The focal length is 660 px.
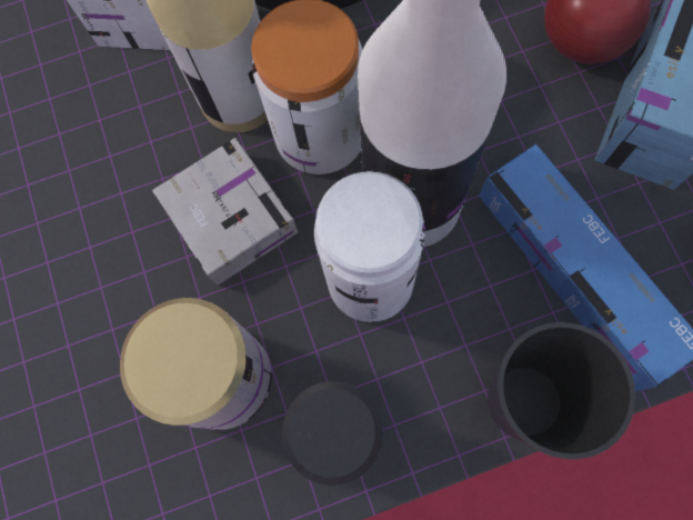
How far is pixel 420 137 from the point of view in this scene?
33.0 centimetres

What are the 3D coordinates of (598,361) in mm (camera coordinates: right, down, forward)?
(151, 61, 399)

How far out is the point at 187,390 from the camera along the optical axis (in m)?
0.38

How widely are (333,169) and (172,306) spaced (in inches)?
7.29

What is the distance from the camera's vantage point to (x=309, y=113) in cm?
42.8

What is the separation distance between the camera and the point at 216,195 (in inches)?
19.43

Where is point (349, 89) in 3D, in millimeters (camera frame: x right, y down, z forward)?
(2, -109, 427)

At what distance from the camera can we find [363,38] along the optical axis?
56.1cm

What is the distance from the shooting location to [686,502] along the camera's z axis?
1.19m

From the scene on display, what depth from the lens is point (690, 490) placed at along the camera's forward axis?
3.927 feet

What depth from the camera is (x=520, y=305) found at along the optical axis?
0.49 m

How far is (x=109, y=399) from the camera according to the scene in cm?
48.8

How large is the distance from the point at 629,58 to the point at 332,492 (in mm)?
415

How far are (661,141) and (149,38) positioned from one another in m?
0.41

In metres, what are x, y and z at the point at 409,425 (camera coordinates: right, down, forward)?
(0.045, 0.118, 0.474)
